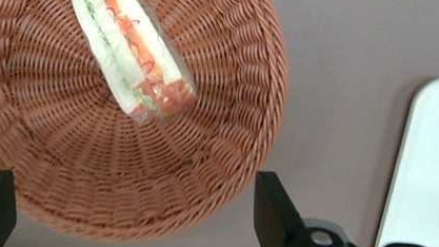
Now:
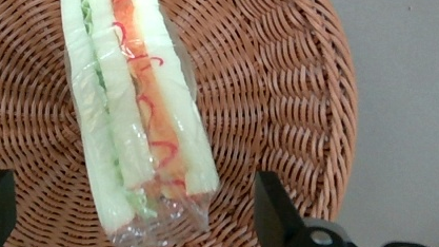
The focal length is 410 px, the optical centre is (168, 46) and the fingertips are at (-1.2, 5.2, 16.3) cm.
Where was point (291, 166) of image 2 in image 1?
[253, 73]
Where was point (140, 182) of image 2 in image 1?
[138, 83]
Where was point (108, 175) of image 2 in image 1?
[121, 85]
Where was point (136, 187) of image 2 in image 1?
[136, 87]
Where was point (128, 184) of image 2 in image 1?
[133, 88]
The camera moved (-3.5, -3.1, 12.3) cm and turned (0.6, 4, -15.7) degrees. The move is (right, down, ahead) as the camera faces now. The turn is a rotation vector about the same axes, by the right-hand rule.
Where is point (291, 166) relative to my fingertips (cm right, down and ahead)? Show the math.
In image 1: (253, 73)
Lens distortion: small
With the camera's turn undone = (253, 73) rotated by (-0.6, -4, 15.7) degrees = (213, 95)
Parallax in x = 213 - 291 = -78 px
Pixels from centre = 213 - 168 = 45 px
Depth = (focal length * move right - pixels from centre * move ahead) / parallax = (410 * (-3.5) - 45 * 12.3) / (-78) = (-1435 - 553.5) / (-78) = -1988.5 / (-78) = 25.5 cm
Right of the camera = (x - centre x) * depth / focal length = (291 - 168) * 25.5 / 410 = 7.7 cm
Down from the camera = (y - centre y) * depth / focal length = (166 - 46) * 25.5 / 410 = 7.5 cm
Offset = (right, down, depth) - fingertips = (7.7, 7.5, 25.5) - (-1.2, 5.2, 16.3) = (8.9, 2.3, 9.2) cm
Between the fingers? no
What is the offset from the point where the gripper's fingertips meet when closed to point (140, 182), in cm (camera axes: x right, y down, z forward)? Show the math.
In image 1: (138, 83)
Lens distortion: small
With the camera's turn undone = (138, 83) rotated by (-0.6, -4, 15.7) degrees = (100, 74)
Parallax in y = 74 - 182 = -108 px
Pixels from centre = 74 - 46 = 28 px
Depth = (focal length * move down - pixels from centre * move ahead) / parallax = (410 * (-3.1) - 28 * 12.3) / (-108) = (-1271 - 344.4) / (-108) = -1615.4 / (-108) = 15.0 cm
Right of the camera = (x - centre x) * depth / focal length = (140 - 168) * 15.0 / 410 = -1.0 cm
Down from the camera = (y - centre y) * depth / focal length = (182 - 46) * 15.0 / 410 = 5.0 cm
Offset = (right, down, depth) - fingertips = (-1.0, 5.0, 15.0) - (-1.2, 5.2, 16.3) = (0.2, -0.2, -1.3) cm
Between the fingers? yes
